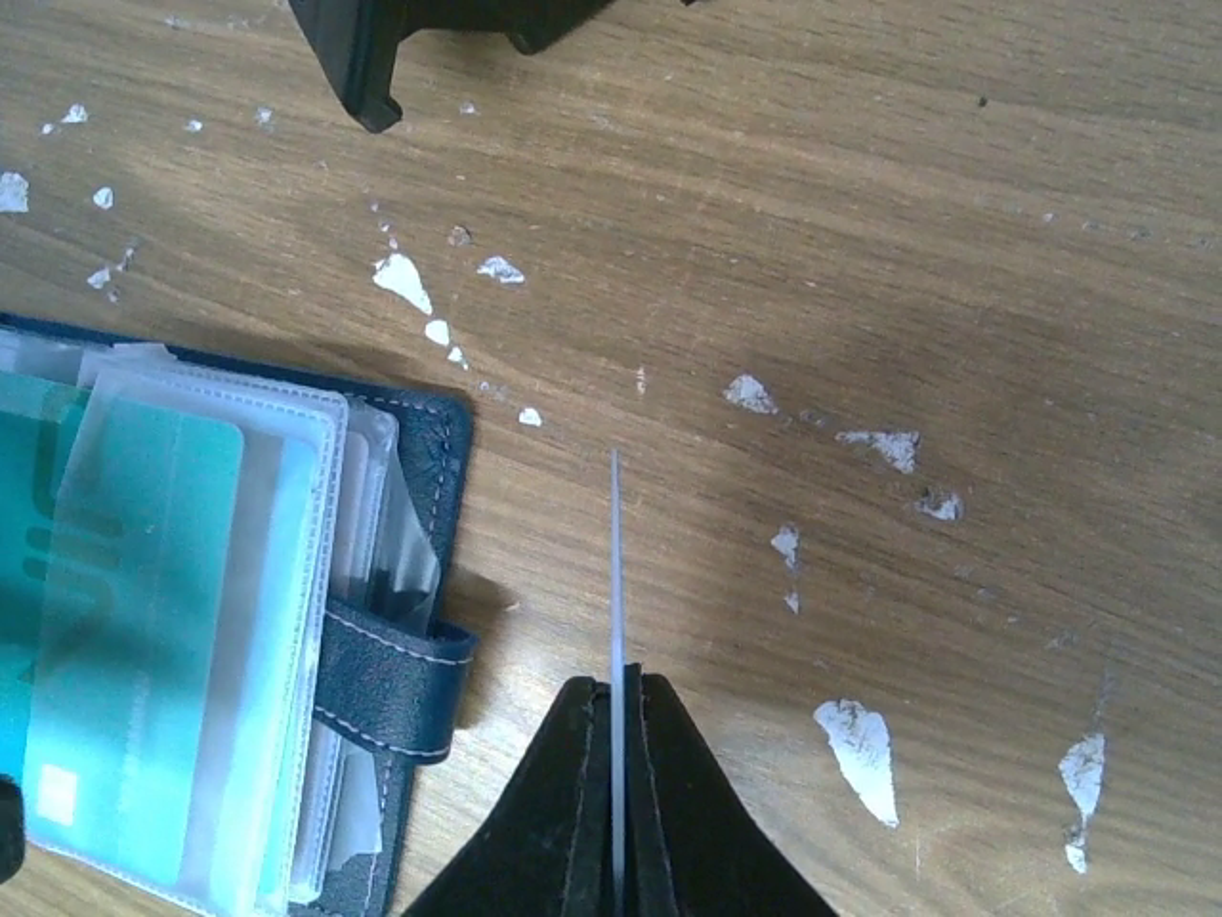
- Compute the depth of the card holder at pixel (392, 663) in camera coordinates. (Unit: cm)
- Approximately 12.2 cm.
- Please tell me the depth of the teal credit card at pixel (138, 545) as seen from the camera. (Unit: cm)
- Approximately 13.0 cm.
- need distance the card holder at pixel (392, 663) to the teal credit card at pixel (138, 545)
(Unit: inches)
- Approximately 2.0 in.
